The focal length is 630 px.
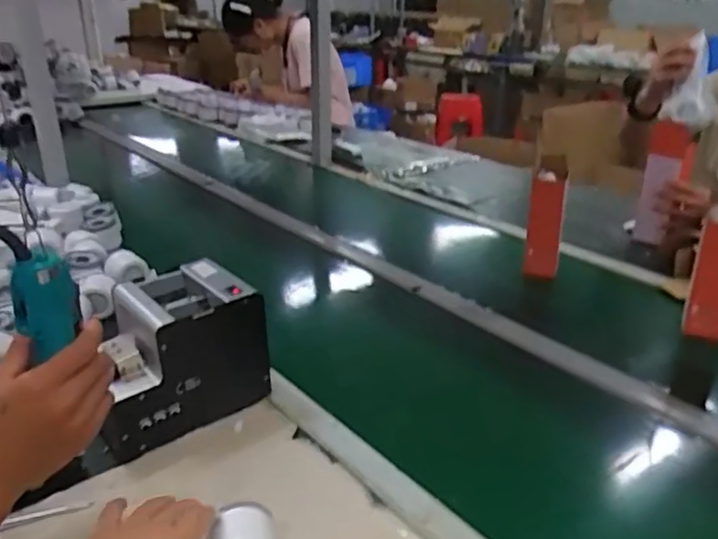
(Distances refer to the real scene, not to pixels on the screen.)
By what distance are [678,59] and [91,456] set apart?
3.626 feet

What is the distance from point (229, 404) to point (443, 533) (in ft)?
0.912

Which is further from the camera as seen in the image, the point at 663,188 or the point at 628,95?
the point at 628,95

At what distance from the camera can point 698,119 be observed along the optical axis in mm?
1101

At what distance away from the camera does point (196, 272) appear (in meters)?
0.737

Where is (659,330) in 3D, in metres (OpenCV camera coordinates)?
(0.524, 0.107, 1.094)

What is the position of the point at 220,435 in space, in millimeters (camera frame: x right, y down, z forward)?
(-152, 182, 696)

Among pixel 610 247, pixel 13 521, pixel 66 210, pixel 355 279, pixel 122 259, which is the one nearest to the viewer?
pixel 13 521

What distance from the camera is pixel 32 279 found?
495 millimetres

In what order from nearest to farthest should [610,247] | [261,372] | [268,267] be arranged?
[261,372] < [610,247] < [268,267]

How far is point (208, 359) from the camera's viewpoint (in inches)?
26.66

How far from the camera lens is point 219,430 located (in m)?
0.701

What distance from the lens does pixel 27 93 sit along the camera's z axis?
193.5 centimetres

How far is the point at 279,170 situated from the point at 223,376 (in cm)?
104.9

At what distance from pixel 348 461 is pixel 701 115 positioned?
0.892 m

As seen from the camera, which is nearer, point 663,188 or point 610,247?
point 663,188

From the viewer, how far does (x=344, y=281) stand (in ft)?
7.083

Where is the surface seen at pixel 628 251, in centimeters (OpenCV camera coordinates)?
(53.1, -3.6, 123.6)

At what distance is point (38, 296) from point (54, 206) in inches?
25.61

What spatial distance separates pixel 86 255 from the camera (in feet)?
3.113

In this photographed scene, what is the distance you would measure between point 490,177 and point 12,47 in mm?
1600

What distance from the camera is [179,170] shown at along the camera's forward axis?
1576 millimetres

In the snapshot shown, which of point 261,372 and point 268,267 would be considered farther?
point 268,267
